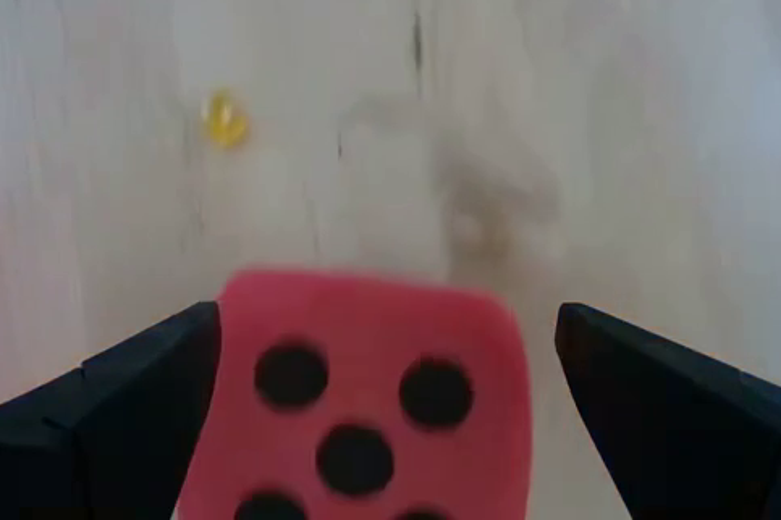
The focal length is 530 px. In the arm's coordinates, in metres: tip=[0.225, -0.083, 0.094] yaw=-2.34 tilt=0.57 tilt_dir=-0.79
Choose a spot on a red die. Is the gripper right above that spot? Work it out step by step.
Red die: pixel (367, 425)
Spot straight below the gripper: (357, 337)
Offset right in the image: about 0.004 m
Offset up in the image: about -0.034 m
Image right, in the arm's axes = (cos(yaw), sin(yaw)) = (cos(-2.34), sin(-2.34)) = (-0.696, -0.718)
Image up, in the arm's axes = (-sin(yaw), cos(yaw)) = (0.718, -0.696)
Move = offset right * image right + offset up * image up = 0.004 * (-0.696, -0.718) + (-0.034) * (0.718, -0.696) = (-0.027, 0.021) m
Goal = tip + move = (0.225, -0.083) + (-0.027, 0.021) = (0.198, -0.062) m
Length of the move = sqrt((-0.027)^2 + 0.021^2) = 0.034 m
Lined up (within 0.02 m)? 0.034 >= 0.02, so no
